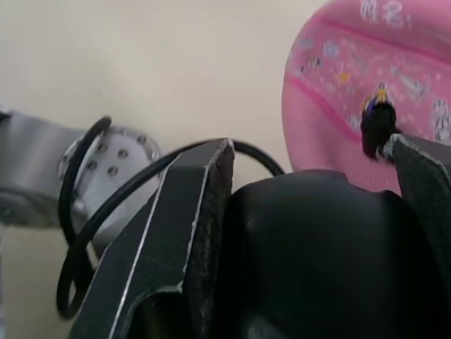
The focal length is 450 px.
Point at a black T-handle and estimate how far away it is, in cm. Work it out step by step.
Position in the image: (319, 275)
Edges: (219, 285), (440, 285)
Apparent size = 440 - 219 = 221 px
Physical size ≈ 3.4 cm
Depth = focal length × physical size / apparent size = 450 × 3.4 / 221 = 6.9 cm
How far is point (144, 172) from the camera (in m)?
0.202
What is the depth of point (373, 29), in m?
0.246
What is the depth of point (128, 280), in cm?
5.8
